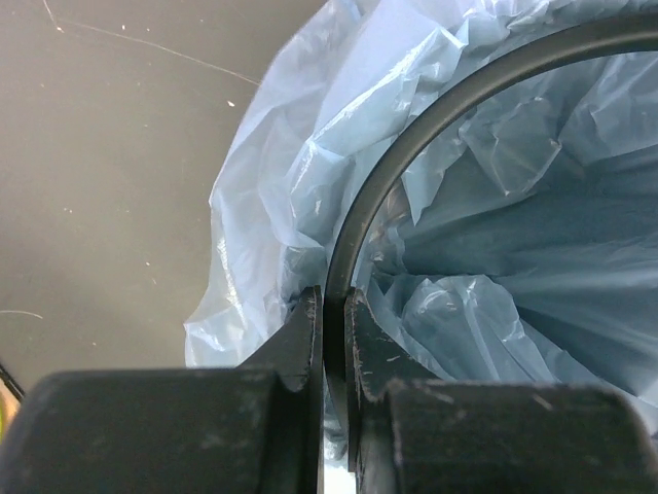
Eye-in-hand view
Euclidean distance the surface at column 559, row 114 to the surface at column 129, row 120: 13.2 inches.
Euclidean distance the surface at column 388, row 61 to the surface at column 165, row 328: 14.5 inches.
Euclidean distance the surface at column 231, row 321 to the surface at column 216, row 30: 10.6 inches.
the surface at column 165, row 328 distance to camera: 15.8 inches.
